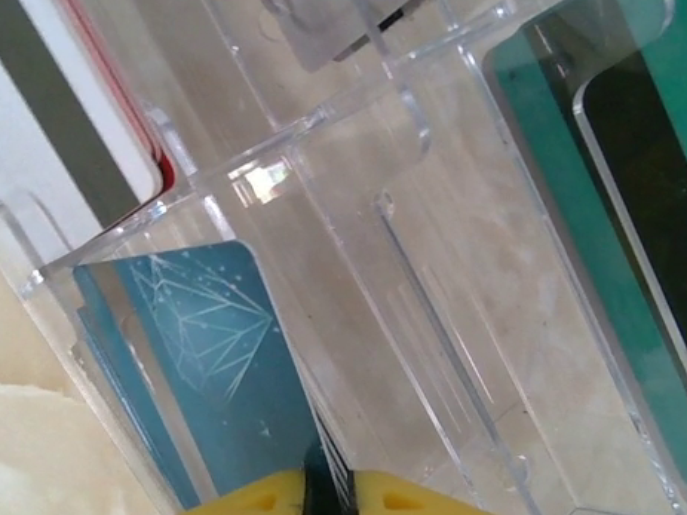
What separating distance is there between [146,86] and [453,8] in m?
0.098

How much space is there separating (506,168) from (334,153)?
0.060 meters

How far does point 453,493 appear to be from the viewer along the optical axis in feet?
0.547

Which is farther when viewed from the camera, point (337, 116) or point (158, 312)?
point (337, 116)

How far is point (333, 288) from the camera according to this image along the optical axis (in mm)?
156

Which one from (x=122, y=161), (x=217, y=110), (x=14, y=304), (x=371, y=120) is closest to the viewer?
(x=122, y=161)

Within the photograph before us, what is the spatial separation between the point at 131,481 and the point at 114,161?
77 millimetres

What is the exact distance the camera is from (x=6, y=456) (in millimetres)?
117

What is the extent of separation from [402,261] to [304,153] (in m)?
0.041

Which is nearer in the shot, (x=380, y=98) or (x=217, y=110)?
(x=217, y=110)

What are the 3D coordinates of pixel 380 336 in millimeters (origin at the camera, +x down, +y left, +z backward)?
(22, -10, -161)

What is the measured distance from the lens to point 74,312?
126 millimetres

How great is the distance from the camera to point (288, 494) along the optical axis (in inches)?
3.05

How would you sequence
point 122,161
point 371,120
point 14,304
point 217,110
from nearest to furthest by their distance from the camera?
point 122,161 → point 14,304 → point 217,110 → point 371,120

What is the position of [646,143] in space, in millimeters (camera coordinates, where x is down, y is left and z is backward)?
(-16, -43, -84)

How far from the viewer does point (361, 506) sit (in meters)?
0.075

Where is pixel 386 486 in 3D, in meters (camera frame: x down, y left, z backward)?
(0.033, -0.006, -0.082)

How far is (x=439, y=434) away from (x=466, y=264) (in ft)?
0.165

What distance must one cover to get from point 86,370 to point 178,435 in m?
0.037

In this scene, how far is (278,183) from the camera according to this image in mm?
151

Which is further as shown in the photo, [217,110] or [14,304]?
[217,110]

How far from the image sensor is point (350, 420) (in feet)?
0.506

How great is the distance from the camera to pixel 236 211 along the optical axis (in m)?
0.145
